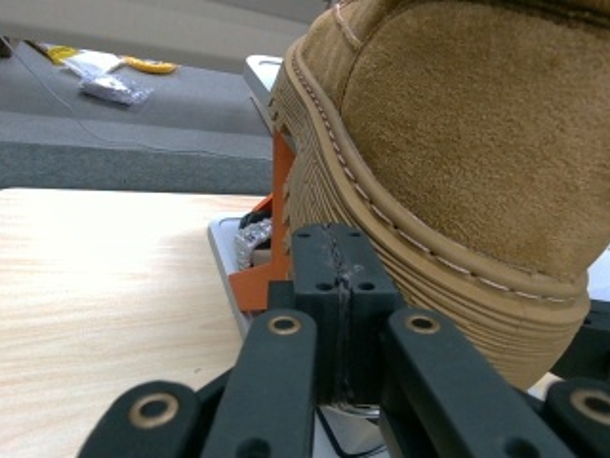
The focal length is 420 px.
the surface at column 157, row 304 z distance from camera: 32.3 cm
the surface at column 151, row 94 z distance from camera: 188.0 cm
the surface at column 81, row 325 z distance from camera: 28.9 cm
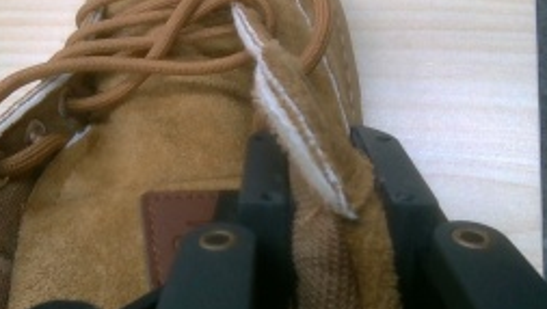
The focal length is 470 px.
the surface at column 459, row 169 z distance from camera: 20.7 cm
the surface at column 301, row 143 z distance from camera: 9.0 cm
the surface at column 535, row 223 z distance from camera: 19.7 cm
